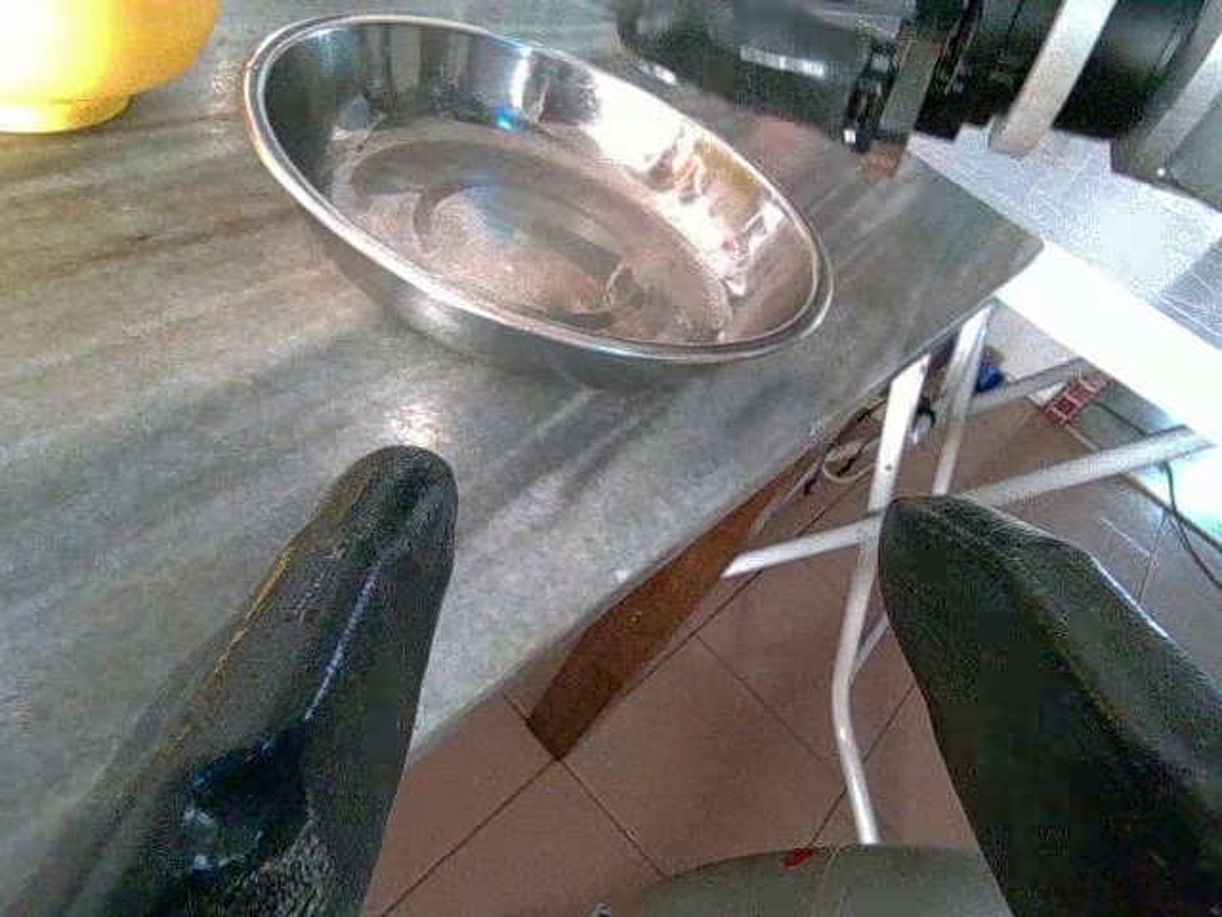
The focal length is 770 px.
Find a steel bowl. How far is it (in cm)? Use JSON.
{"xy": [545, 218], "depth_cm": 23.0}
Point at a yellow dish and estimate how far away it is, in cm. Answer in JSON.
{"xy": [79, 58], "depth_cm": 16.5}
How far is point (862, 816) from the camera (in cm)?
89.3
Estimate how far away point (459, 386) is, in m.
0.176
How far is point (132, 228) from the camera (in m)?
0.172
